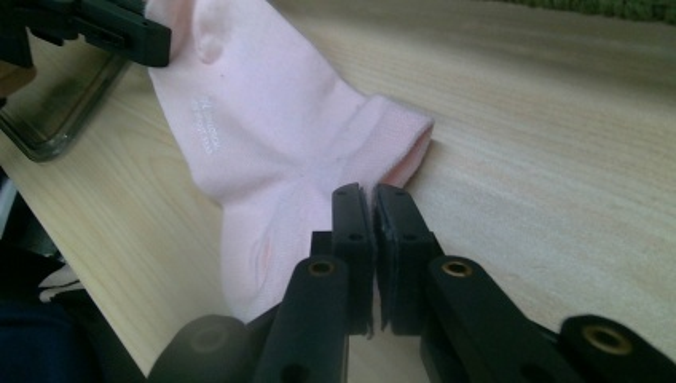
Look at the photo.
Where along the depth axis is the sock near (263, 120), counting from the camera? Answer in cm. 14.9 cm.
Where along the depth axis is the surface at (300, 59), counting from the camera? Answer in cm. 14.8 cm.
Where along the depth axis is the surface at (195, 251), counting from the camera? Answer in cm. 15.2 cm.
Where along the depth axis is the surface at (479, 104), counting from the camera? Answer in cm. 12.2 cm.
